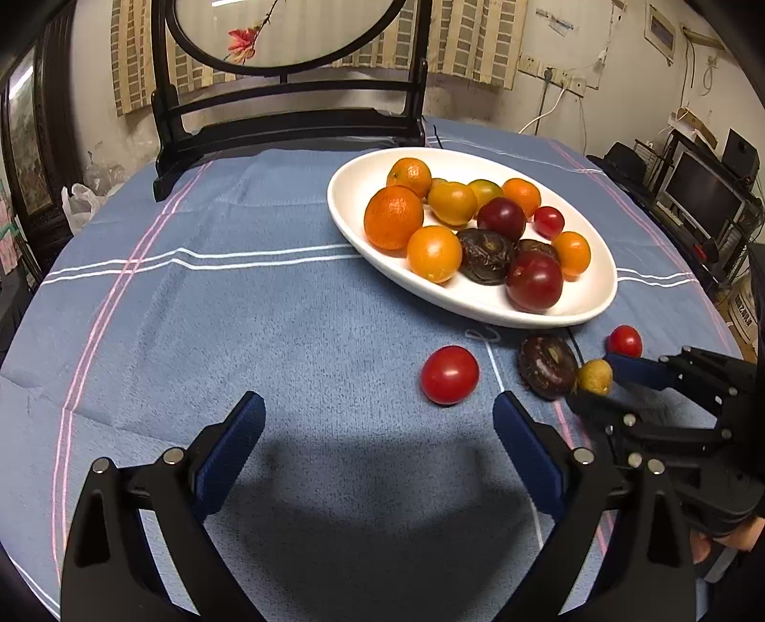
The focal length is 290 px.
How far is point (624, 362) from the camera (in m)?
0.145
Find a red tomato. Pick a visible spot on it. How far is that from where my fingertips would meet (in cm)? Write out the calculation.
Where the fingertips would meet: at (378, 391), depth ≈ 13.1 cm
Red tomato: at (449, 375), depth ≈ 13.4 cm
Ahead = object depth - fingertip depth = 13.4 - 13.1 = 0.3 cm
Right of the fingertips ≈ 3.4 cm
Down from the fingertips ≈ -0.6 cm
Straight-line distance = sqrt(ahead^2 + right^2 + down^2) = sqrt(0.3^2 + 3.4^2 + (-0.6)^2) = 3.5 cm
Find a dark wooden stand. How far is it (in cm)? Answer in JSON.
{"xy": [286, 125], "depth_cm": 31.5}
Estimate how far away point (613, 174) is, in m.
0.782
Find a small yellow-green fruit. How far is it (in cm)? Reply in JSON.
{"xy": [595, 376], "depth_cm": 13.8}
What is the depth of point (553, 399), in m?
0.143
